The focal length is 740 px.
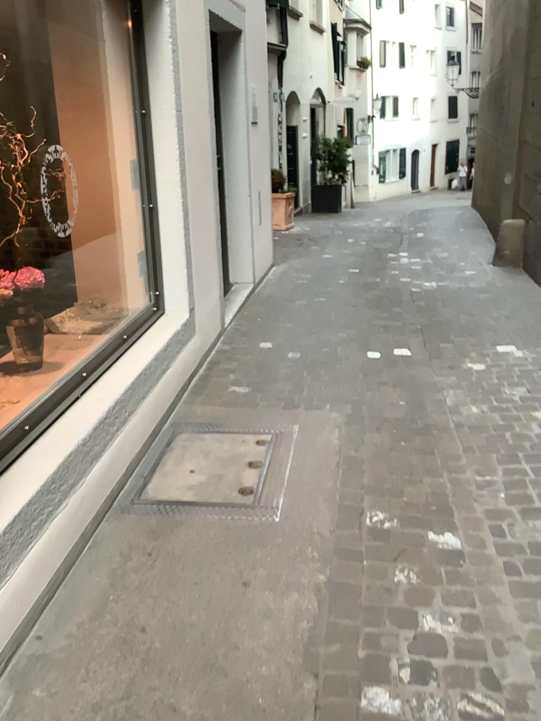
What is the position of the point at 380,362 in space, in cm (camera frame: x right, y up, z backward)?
(66, -1, -450)

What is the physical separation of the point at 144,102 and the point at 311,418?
71.4 inches

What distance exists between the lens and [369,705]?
6.31 feet

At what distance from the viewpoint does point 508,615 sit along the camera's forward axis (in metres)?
2.25

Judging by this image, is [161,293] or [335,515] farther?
[161,293]

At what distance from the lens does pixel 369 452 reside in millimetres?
3300

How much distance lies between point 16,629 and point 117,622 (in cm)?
28

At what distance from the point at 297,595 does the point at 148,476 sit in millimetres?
1007

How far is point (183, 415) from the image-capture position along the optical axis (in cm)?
378

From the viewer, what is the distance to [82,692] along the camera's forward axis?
1.97 m

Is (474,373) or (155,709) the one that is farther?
(474,373)

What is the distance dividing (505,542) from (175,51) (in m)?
2.80

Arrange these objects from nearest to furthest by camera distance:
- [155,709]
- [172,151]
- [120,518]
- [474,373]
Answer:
1. [155,709]
2. [120,518]
3. [172,151]
4. [474,373]

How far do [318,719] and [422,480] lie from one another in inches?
52.4

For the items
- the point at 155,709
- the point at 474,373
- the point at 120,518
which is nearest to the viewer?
the point at 155,709

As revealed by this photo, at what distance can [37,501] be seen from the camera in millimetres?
2264

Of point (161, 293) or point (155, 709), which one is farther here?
point (161, 293)

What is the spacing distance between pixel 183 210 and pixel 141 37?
895 millimetres

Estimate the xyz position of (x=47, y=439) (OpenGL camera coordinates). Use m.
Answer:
(-0.76, -0.27, -2.53)

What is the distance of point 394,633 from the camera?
2.18m

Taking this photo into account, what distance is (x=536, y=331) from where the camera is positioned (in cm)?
496

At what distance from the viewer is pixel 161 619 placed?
224cm

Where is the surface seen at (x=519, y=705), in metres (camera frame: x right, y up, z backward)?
(0.62, -0.87, -1.93)
